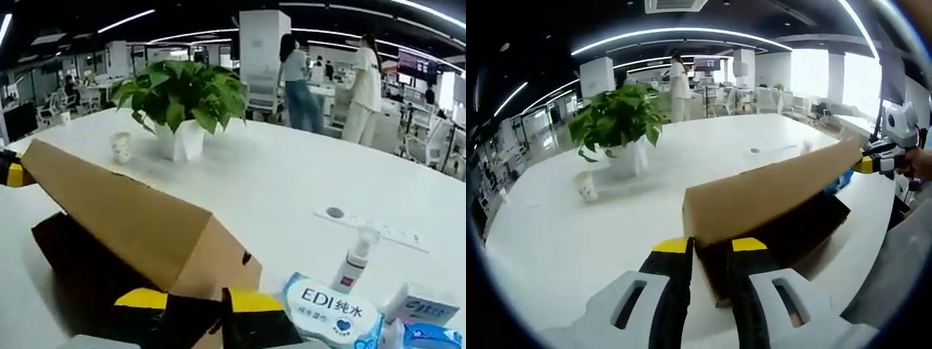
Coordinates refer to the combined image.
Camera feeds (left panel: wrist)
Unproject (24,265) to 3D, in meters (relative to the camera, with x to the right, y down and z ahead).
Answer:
(-0.362, 0.165, 0.262)

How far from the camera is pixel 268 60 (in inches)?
197.74

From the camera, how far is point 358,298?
20.7 centimetres

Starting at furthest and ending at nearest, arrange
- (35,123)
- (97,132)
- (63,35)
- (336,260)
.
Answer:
1. (63,35)
2. (35,123)
3. (97,132)
4. (336,260)

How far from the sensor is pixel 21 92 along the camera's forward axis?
3.92 metres

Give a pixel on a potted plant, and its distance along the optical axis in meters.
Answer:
[182, 111], 0.521 meters

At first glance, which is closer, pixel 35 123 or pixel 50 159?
pixel 50 159

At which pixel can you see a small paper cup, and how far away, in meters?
[123, 148], 0.652 meters

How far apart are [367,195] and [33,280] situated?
2.452 ft

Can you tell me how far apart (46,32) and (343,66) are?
7.78 meters

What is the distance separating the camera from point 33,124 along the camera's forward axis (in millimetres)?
1770

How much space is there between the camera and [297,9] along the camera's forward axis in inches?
174.37

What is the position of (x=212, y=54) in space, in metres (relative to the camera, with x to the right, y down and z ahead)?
(-0.462, -3.207, 5.556)

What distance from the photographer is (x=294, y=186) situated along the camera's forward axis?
1.865ft

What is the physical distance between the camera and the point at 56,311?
0.685 feet

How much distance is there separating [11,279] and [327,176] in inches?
30.34

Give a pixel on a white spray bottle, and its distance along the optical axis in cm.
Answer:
(354, 257), 23.6 cm

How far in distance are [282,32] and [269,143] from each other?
17.415 ft

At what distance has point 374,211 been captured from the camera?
471 mm

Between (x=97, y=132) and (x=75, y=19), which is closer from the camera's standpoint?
(x=97, y=132)
